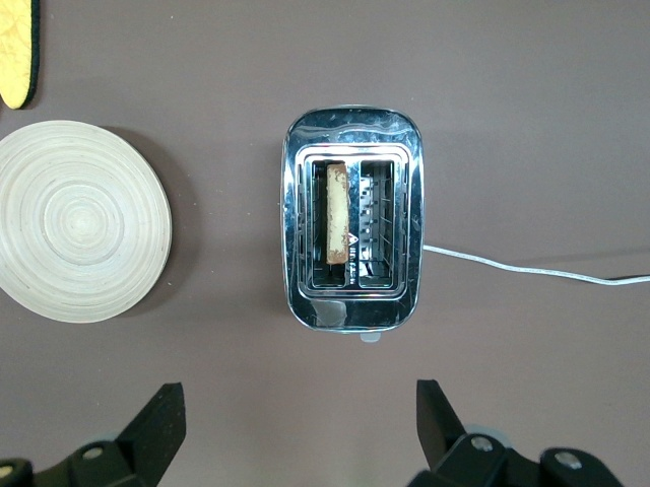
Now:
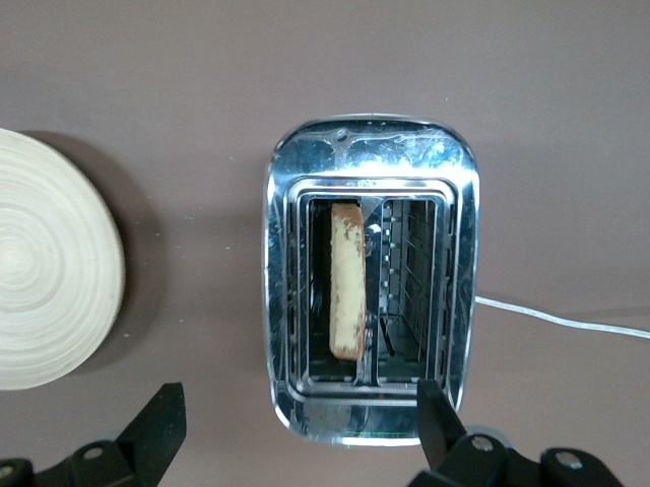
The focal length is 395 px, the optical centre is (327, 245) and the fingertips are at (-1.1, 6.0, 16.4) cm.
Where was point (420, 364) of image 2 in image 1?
[390, 278]
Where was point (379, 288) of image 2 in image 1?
[359, 221]
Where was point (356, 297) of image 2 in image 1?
[342, 216]
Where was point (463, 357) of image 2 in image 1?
[417, 267]
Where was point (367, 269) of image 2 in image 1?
[350, 203]
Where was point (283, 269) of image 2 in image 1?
[295, 208]
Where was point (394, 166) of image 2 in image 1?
[367, 138]
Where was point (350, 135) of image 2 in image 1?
[338, 118]
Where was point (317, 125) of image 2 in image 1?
[316, 112]
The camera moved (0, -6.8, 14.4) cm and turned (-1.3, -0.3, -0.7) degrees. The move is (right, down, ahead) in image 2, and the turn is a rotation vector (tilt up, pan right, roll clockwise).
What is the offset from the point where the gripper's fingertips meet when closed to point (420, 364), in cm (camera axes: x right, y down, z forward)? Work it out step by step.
Match in image 1: (390, 278)
Lens distortion: small
Without the rotation = (390, 278) rotated by (1.3, 0.3, 0.7) degrees = (392, 270)
Shift in y = 270 - 364 = -94 px
Pixels from centre = 270 - 245 = 25 px
Depth = (focal length * move down - pixels from centre * move ahead) / shift = (395 * (-6.8) - 25 * 14.4) / (-94) = (-2686 - 360) / (-94) = -3046 / (-94) = 32.4 cm
Right of the camera: about 7.7 cm
Down from the camera: about 9.9 cm
Offset = (right, down, depth) - fingertips = (7.7, 9.9, 32.4) - (-1.1, 6.0, 16.4) = (8.8, 3.9, 16.0) cm
Would closing now pinch that exact spot? no
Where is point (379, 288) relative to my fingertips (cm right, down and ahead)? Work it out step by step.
Match in image 1: (359, 221)
Lens distortion: small
Without the rotation = (359, 221) rotated by (1.3, 0.3, 0.7) degrees = (361, 212)
Shift in y = 212 - 288 = -76 px
Pixels from centre = 212 - 245 = -33 px
Depth = (focal length * move down - pixels from centre * move ahead) / shift = (395 * (-6.8) - (-33) * 14.4) / (-76) = (-2686 - (-475.2)) / (-76) = -2210.8 / (-76) = 29.1 cm
Right of the camera = (x - centre x) * depth / focal length = (379 - 327) * 29.1 / 395 = 3.8 cm
Down from the camera = (y - centre y) * depth / focal length = (288 - 245) * 29.1 / 395 = 3.2 cm
Offset = (right, down, depth) - fingertips = (3.8, 3.2, 29.1) - (-1.1, 6.0, 16.4) = (4.9, -2.8, 12.7) cm
Would closing now pinch that exact spot? no
